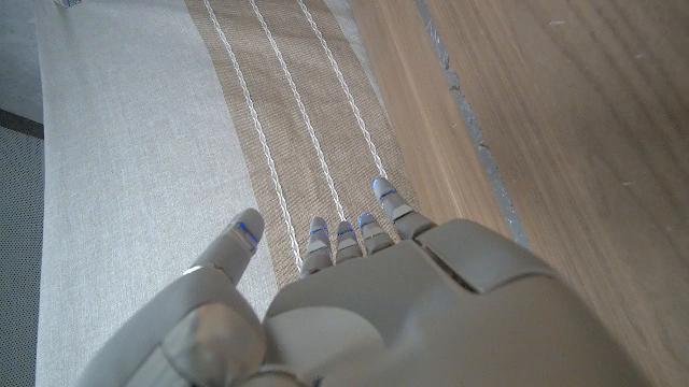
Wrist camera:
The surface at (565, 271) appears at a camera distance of 166mm.
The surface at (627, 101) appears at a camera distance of 107mm.
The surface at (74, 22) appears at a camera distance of 699mm.
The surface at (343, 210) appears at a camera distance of 487mm.
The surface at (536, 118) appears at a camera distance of 155mm.
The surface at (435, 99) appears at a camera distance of 285mm.
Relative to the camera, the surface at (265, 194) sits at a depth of 511mm.
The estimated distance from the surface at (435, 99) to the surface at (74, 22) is 1037mm.
